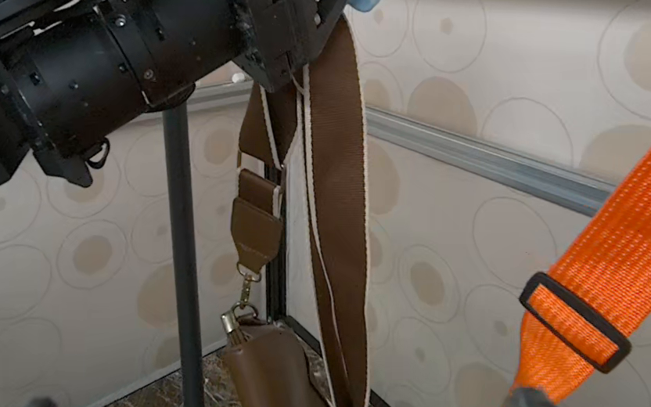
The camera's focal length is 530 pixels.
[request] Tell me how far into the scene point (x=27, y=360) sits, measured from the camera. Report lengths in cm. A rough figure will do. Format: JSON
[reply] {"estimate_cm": 77}
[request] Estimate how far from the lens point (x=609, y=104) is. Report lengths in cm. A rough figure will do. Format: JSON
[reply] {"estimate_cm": 51}
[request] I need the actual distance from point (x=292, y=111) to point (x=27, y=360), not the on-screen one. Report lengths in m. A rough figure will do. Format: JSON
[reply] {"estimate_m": 0.68}
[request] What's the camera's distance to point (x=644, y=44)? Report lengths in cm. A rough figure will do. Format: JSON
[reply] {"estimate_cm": 47}
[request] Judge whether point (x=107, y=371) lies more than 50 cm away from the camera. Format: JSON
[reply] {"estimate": true}
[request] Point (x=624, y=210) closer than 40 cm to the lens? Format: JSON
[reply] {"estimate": true}
